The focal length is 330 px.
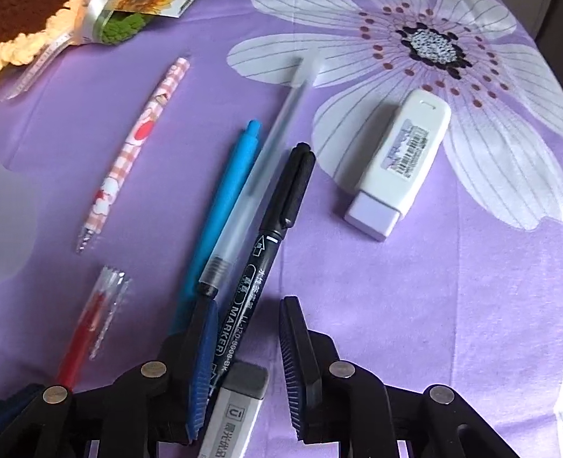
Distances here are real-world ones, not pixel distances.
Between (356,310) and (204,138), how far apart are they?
0.364 feet

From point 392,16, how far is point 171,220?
200 millimetres

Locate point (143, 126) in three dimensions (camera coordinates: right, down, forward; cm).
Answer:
(-7.3, -5.5, 16.1)

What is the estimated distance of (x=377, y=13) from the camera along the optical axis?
0.193 metres

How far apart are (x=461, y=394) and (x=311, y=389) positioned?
7.9 centimetres

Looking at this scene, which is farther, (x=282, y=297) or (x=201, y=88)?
(x=201, y=88)

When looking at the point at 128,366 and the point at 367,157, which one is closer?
the point at 128,366

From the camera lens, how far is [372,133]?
0.513 ft

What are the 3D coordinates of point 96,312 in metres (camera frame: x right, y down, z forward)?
(-0.082, 0.038, 0.129)

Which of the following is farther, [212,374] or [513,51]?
[513,51]

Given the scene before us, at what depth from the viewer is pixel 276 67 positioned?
7.03 inches

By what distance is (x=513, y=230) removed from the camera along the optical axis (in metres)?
0.132

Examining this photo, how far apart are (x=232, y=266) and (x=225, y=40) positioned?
15.5cm

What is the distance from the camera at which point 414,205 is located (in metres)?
0.141

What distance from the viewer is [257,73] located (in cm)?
17.8

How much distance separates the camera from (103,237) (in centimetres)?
14.7

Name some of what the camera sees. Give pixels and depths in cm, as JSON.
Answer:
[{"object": "white eraser", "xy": [227, 440], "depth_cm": 10.2}, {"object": "black marker", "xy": [254, 278], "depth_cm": 12.6}]

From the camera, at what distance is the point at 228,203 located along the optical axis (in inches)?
5.47
